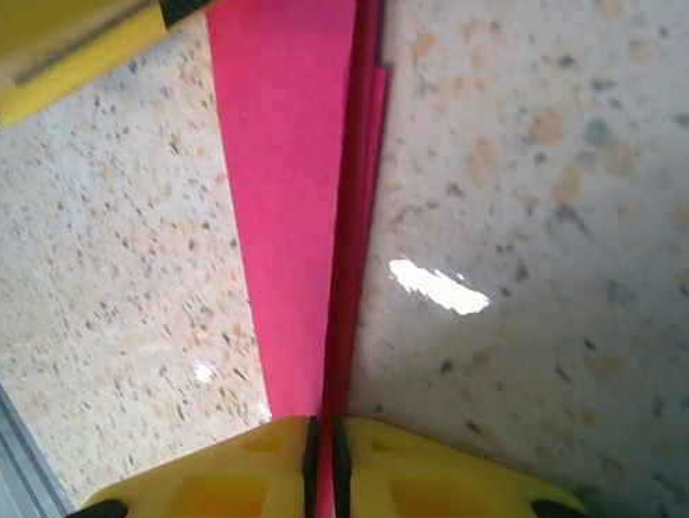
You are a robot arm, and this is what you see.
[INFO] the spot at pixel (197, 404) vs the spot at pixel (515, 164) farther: spot at pixel (197, 404)
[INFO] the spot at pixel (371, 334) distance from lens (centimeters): 8.9
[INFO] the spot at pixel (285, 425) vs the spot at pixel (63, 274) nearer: spot at pixel (285, 425)
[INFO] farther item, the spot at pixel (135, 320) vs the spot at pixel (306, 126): spot at pixel (135, 320)
